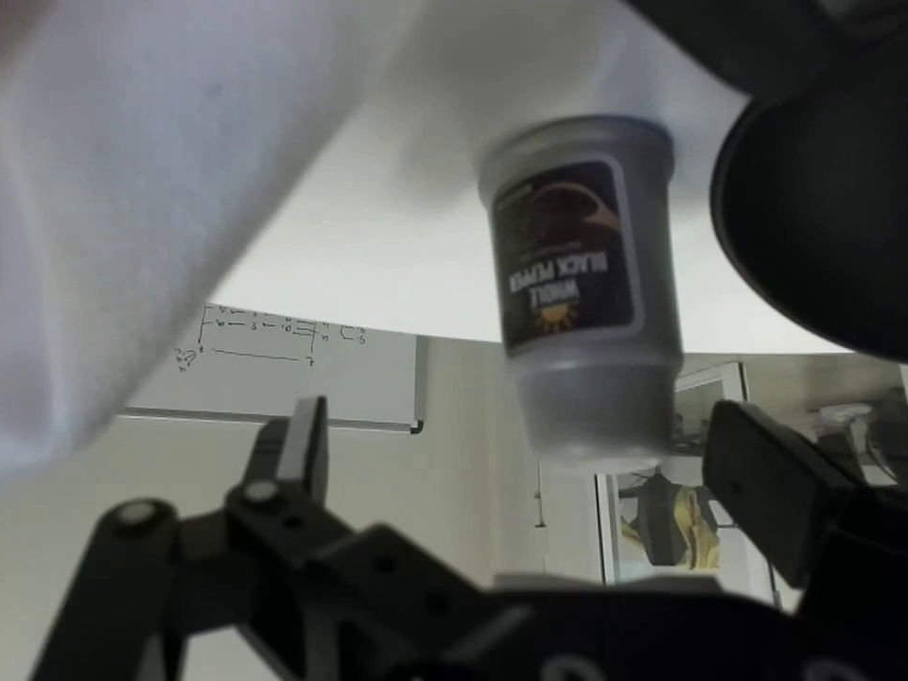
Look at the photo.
The true width of the label at (x=561, y=235) is 29 millimeters.
A straight line from the cloth at (x=141, y=114) to the whiteboard at (x=254, y=360) would be 1343 millimeters long.
Comparing the cloth at (x=141, y=114) with the label at (x=561, y=235), the nearer to the camera is the cloth.
